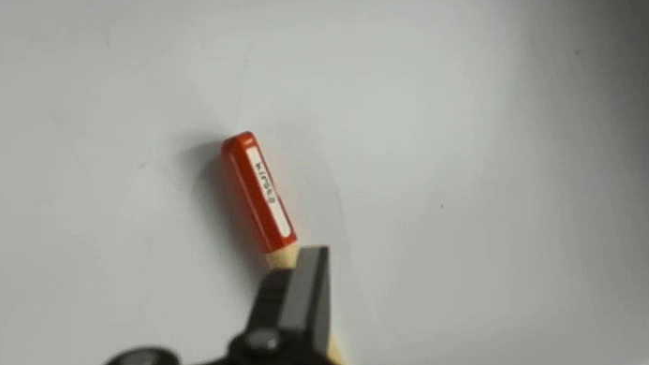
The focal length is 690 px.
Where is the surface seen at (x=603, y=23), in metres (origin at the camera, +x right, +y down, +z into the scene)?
(0.127, -0.072, 0.304)

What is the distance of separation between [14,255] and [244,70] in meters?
0.114

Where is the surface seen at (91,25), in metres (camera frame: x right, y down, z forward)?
(-0.090, -0.061, 0.278)

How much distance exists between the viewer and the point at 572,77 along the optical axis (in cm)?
30.2

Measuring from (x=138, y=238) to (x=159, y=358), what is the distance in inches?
7.03

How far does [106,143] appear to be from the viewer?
0.279 m

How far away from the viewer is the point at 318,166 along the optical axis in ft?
0.947

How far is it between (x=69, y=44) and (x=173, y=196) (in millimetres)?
70

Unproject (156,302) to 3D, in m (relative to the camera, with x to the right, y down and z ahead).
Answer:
(-0.066, 0.048, 0.281)

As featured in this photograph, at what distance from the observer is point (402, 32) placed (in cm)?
29.3

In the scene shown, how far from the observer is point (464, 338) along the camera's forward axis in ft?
0.970

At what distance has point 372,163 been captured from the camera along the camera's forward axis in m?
0.291

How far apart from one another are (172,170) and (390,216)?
3.58 inches

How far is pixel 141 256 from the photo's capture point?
0.280 m

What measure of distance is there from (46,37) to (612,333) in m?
0.270

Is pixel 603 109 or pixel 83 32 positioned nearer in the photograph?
pixel 83 32

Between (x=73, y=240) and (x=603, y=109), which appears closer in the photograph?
(x=73, y=240)

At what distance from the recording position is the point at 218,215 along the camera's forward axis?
0.284 m

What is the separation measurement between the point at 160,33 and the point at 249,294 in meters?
0.111

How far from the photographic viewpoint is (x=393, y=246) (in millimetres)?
292
